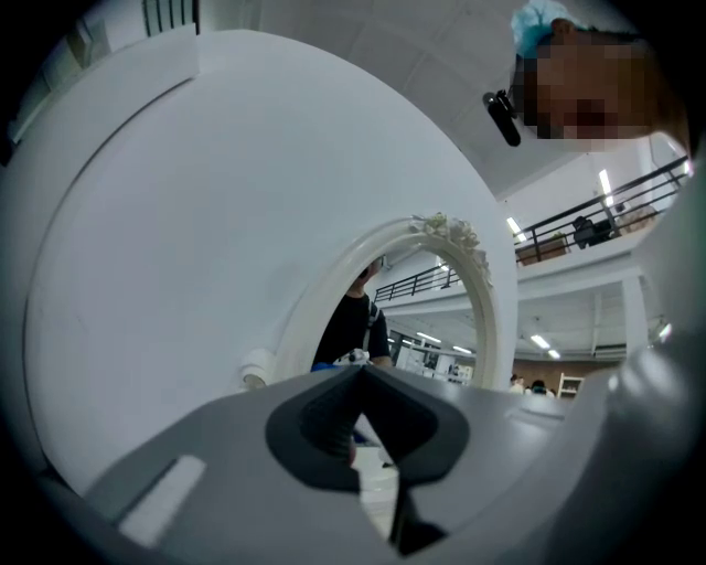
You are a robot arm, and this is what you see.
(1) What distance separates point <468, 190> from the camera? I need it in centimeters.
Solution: Approximately 54.6 cm
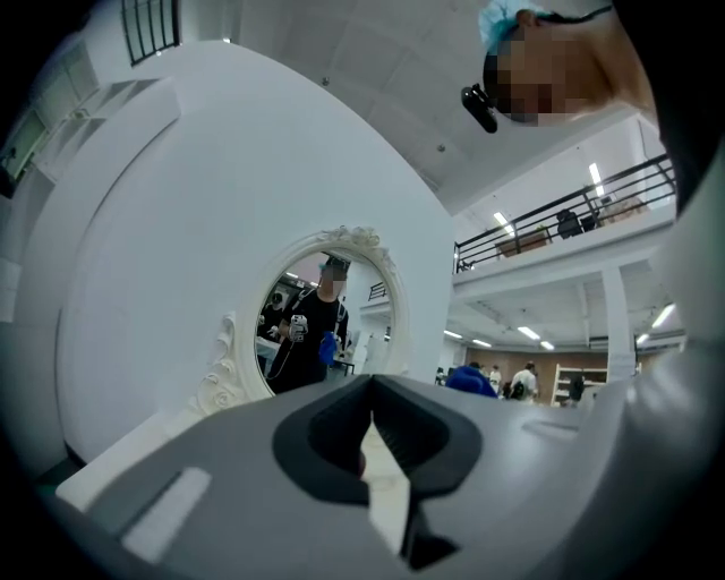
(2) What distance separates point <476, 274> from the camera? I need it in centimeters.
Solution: Approximately 268.3 cm
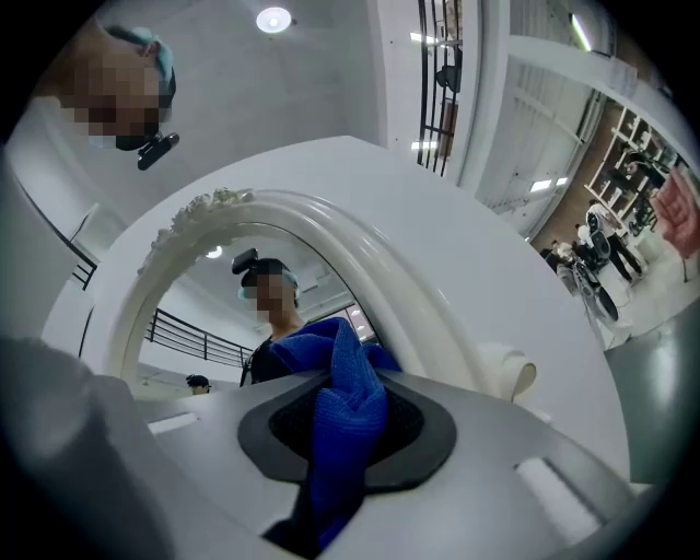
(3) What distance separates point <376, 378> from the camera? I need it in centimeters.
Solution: Approximately 8.2 cm
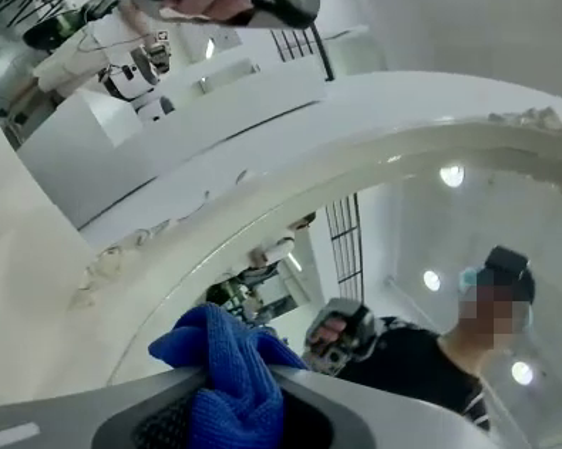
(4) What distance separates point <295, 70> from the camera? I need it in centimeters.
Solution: Approximately 109.1 cm
